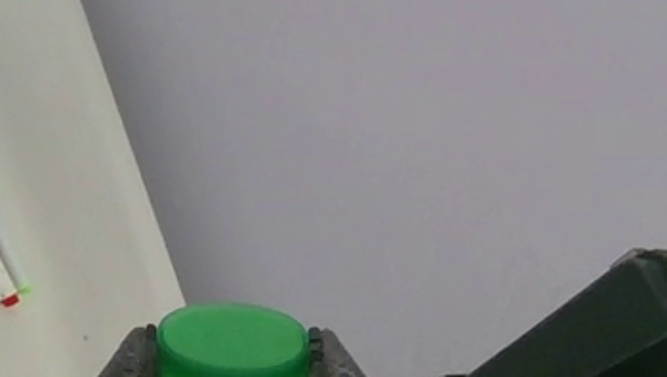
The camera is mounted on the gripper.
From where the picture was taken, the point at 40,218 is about 58.8 cm away.
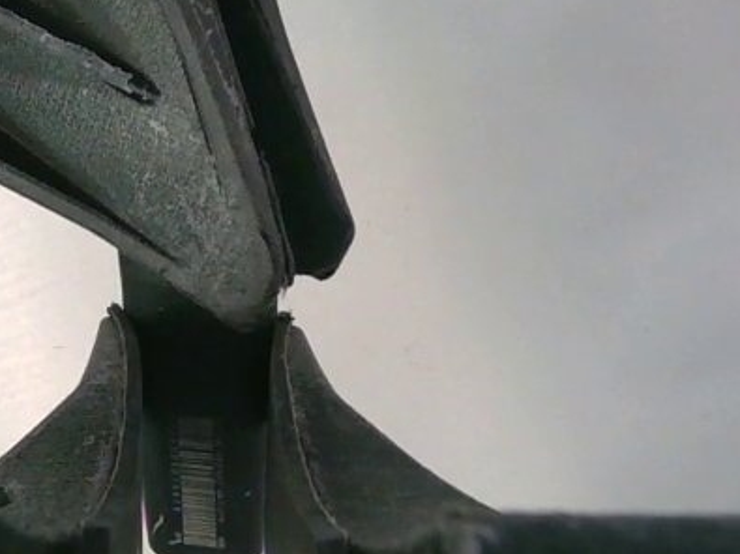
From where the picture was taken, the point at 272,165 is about 12.6 cm away.
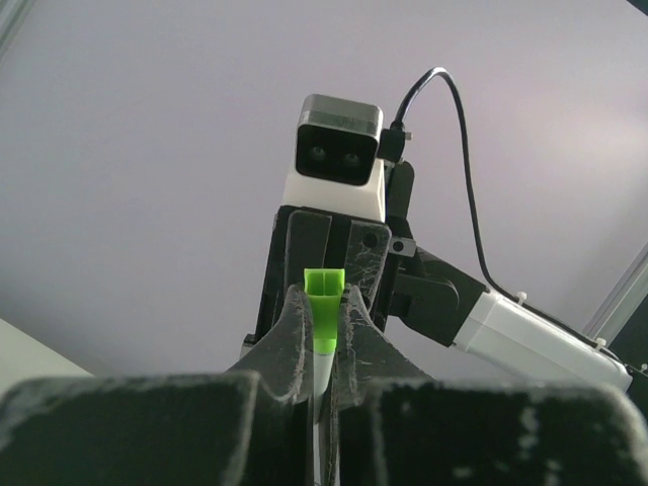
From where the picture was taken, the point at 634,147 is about 67.5 cm away.
